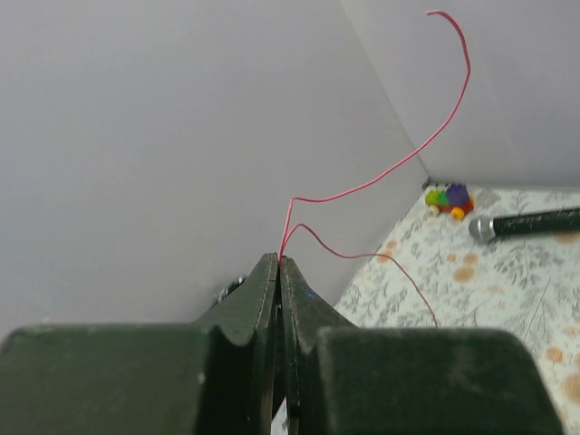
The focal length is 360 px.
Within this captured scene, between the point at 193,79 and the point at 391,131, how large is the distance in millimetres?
511

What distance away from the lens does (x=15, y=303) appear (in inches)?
21.45

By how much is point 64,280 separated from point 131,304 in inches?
4.53

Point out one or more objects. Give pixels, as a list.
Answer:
- thin pink-red cable (380, 178)

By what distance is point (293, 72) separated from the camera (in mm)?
746

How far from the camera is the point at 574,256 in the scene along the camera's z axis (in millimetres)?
584

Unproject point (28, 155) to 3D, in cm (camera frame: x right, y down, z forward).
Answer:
(-38.9, -10.0, 53.7)

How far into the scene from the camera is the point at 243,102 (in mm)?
700

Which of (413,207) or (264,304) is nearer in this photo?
(264,304)

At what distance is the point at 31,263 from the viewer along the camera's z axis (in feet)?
1.806

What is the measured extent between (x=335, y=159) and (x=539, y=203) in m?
0.424

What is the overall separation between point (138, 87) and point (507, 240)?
29.11 inches

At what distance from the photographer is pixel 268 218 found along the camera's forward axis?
0.751 meters

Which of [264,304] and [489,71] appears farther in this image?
[489,71]

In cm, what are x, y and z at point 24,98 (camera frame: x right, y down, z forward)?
(-38.8, -18.4, 52.8)

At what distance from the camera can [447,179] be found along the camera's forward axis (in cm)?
94.9

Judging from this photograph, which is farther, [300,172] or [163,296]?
[300,172]

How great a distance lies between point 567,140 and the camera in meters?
0.662
